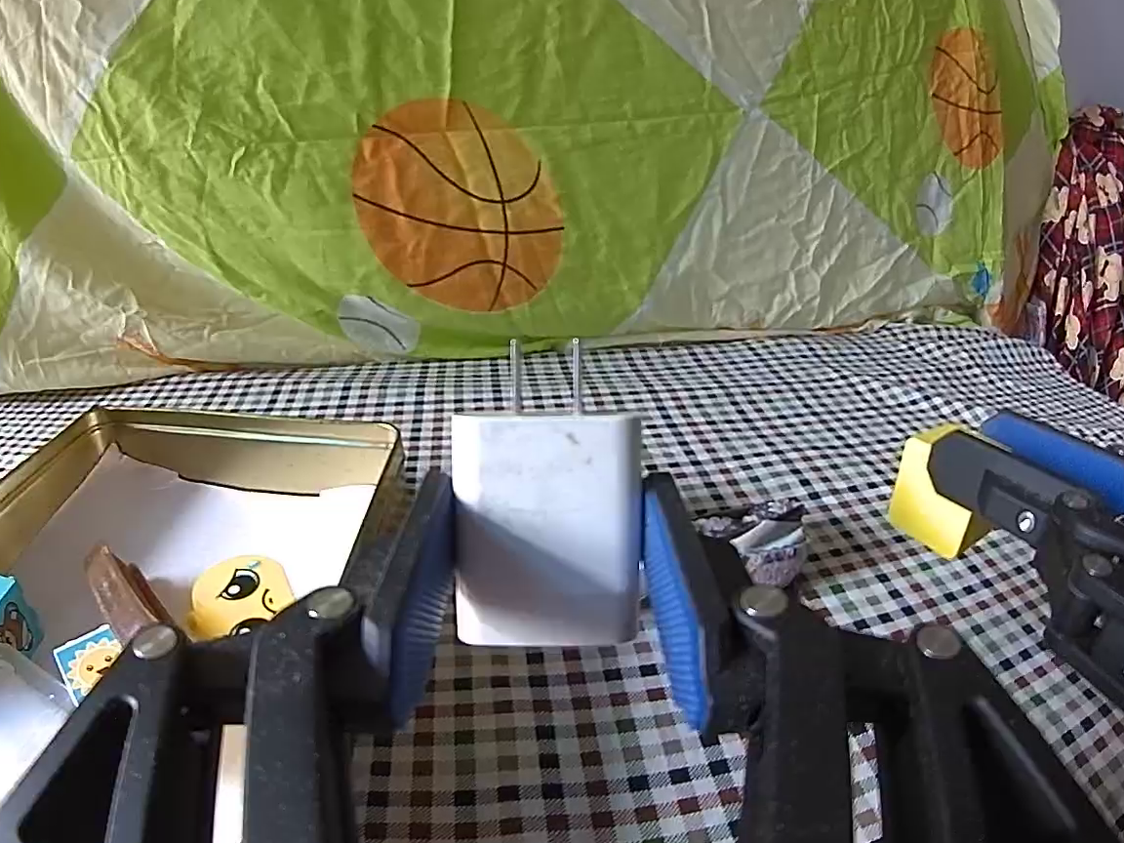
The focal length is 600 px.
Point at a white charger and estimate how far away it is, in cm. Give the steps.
Location: (549, 501)
Edge pixels: (455, 494), (640, 490)
Size in pixels = sqrt((640 - 455)**2 + (494 - 490)**2) = 185 px
True size ~ 3.5 cm
Depth = focal length * true size / size in pixels = 600 * 3.5 / 185 = 11.4 cm
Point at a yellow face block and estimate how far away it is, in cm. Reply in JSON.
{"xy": [940, 523], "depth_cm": 13.3}
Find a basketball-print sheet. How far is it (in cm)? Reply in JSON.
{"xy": [234, 17], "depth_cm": 32.8}
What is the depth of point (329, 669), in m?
0.066
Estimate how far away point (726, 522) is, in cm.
23.8
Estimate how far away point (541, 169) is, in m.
0.422
